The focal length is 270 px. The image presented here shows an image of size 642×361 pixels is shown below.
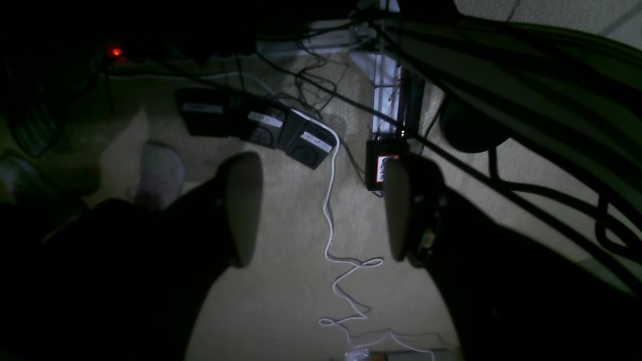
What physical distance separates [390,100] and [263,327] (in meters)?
1.013

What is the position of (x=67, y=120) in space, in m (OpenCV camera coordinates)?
(-0.602, -0.148, 0.625)

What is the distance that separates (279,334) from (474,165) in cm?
99.1

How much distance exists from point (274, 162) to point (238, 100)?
17.3cm

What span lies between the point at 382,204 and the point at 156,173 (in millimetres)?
597

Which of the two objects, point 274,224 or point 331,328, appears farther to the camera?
point 331,328

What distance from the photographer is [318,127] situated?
621mm

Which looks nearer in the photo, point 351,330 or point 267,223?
point 267,223

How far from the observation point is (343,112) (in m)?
0.617

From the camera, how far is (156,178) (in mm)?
690

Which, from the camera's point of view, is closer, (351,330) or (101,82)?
(101,82)

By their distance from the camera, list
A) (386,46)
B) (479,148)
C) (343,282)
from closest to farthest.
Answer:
(386,46)
(479,148)
(343,282)

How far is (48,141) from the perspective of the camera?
2.145ft

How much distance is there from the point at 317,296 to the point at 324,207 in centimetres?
41.2

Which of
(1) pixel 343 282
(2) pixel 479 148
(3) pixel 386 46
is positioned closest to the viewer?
(3) pixel 386 46

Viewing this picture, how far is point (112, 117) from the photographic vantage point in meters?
0.622

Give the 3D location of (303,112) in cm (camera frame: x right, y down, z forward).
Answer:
(-5.2, -16.0, 61.3)

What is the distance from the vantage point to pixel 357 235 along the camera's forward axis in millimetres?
824

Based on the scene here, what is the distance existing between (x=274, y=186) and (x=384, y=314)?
697 mm

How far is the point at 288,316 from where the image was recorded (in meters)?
1.065

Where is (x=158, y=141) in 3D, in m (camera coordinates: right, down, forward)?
(-0.404, -0.101, 0.654)

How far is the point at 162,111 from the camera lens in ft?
2.014

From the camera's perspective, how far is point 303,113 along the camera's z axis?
61.3 centimetres
